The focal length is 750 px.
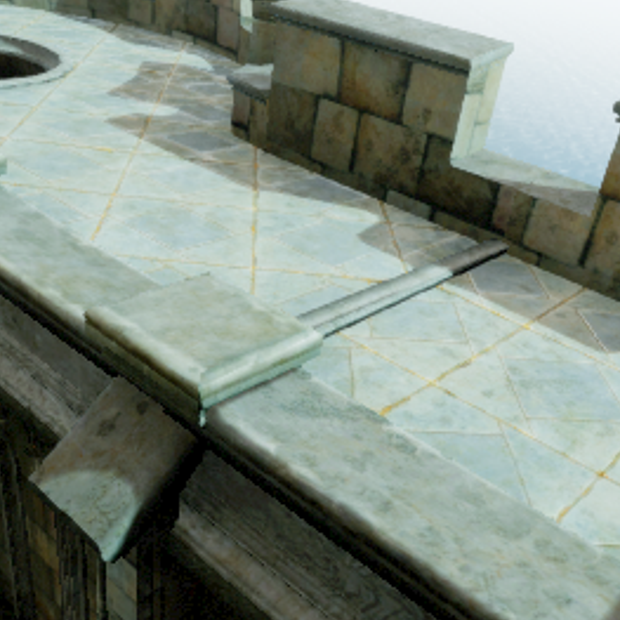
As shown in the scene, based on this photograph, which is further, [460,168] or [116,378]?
[460,168]

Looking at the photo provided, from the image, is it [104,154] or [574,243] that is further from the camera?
[104,154]

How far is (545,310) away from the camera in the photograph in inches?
230

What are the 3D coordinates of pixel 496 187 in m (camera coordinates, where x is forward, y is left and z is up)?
(6.67, -1.63, 1.04)

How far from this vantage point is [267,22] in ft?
29.4

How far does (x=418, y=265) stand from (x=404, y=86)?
5.96 ft

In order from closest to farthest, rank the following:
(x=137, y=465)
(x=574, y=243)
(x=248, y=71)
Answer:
(x=137, y=465)
(x=574, y=243)
(x=248, y=71)

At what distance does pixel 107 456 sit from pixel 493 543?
7.23ft

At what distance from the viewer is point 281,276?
227 inches

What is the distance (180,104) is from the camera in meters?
9.76

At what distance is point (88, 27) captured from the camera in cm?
1338

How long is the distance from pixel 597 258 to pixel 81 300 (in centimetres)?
406

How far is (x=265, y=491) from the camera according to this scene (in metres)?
3.82

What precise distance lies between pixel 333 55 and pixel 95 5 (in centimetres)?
815

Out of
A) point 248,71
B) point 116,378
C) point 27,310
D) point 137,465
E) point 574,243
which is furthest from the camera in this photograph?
point 248,71

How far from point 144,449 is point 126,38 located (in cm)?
1036

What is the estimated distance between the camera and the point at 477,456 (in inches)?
160

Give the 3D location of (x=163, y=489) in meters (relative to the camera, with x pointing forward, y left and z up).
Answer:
(4.06, 0.79, -0.99)

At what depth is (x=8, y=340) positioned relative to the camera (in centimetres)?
559

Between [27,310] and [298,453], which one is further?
[27,310]

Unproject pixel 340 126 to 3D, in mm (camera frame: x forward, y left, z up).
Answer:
(7680, -317, 1781)

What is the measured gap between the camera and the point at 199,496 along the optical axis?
4396 millimetres

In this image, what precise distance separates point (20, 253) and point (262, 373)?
2.19 m
